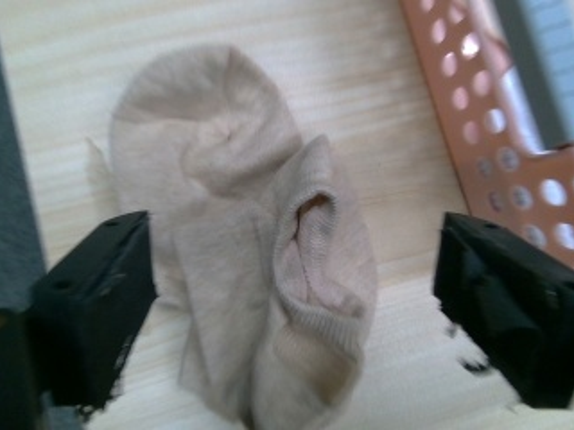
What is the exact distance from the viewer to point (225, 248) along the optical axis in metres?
0.172

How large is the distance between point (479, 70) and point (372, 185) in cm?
6.2

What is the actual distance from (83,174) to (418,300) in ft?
0.533

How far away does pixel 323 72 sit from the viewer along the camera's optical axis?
185 millimetres

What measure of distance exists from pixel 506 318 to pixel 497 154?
0.322 ft

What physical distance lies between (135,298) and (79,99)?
0.425ft

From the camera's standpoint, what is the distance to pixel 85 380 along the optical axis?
0.209 feet

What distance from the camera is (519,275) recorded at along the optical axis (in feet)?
0.244

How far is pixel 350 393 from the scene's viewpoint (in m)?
0.171

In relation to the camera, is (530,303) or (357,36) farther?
(357,36)

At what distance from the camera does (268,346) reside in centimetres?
15.9

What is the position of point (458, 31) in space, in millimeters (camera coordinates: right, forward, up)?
(66, 154, 71)

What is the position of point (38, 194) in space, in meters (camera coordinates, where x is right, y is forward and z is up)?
(-0.111, 0.166, 0.009)

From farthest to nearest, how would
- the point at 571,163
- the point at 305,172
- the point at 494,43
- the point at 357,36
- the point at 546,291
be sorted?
the point at 357,36
the point at 305,172
the point at 494,43
the point at 571,163
the point at 546,291

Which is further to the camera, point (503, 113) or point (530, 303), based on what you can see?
point (503, 113)

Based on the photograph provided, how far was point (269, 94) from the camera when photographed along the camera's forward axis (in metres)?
0.181

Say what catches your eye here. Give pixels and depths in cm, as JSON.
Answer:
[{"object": "crumpled beige sock", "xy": [259, 235], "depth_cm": 17.2}]

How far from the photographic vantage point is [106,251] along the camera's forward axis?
2.93 inches
